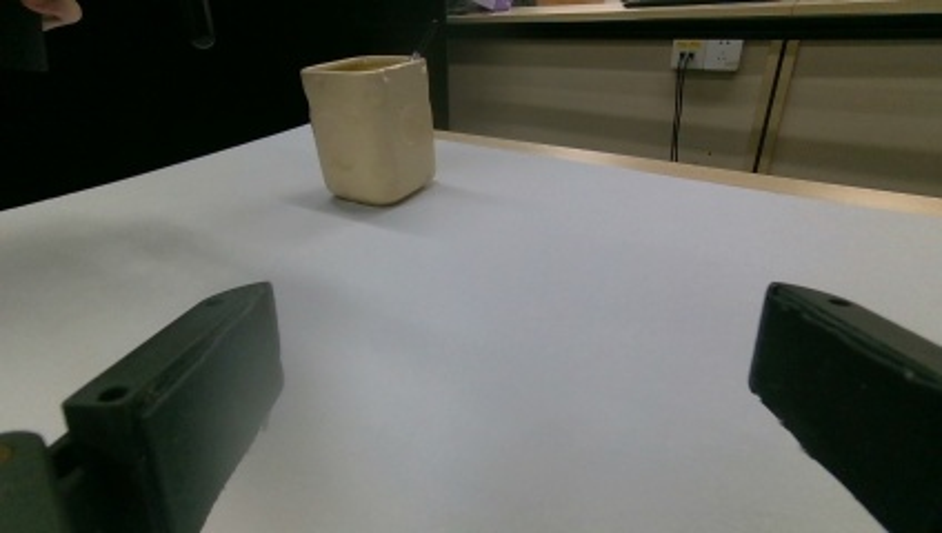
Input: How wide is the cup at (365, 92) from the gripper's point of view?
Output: 0.099 m.
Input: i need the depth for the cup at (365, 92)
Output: 0.354 m.
